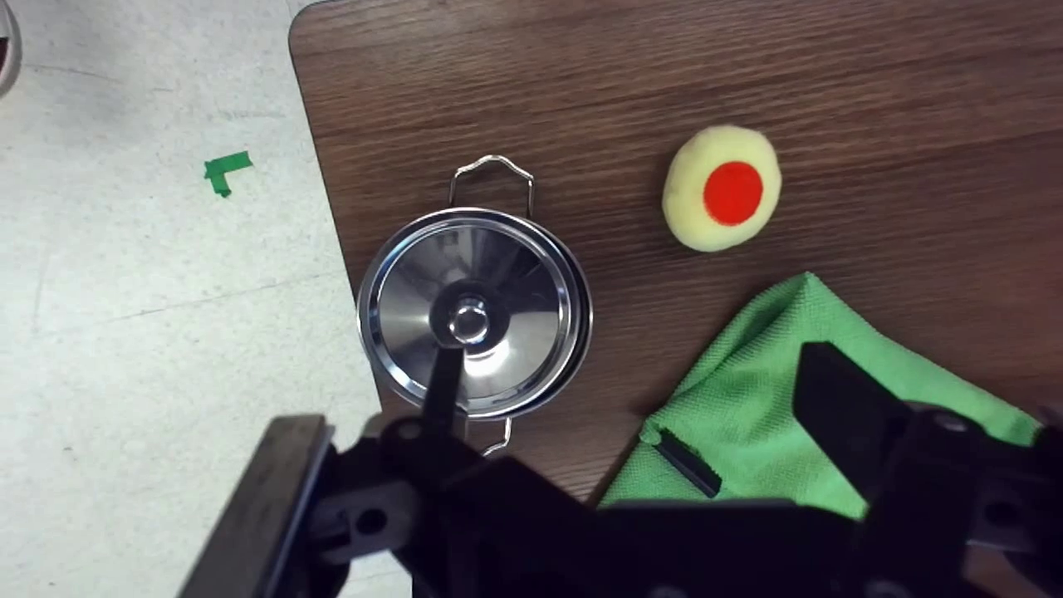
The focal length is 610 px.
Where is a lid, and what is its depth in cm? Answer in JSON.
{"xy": [470, 283], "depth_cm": 25.0}
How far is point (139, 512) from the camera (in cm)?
110.5
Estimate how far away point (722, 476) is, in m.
0.310
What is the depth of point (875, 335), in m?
0.273
